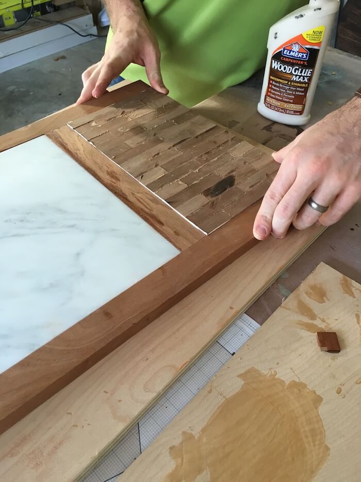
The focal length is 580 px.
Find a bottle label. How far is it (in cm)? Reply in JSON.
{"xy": [293, 72], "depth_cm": 77.0}
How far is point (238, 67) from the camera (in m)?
0.928
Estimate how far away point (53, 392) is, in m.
0.546
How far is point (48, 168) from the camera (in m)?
0.703
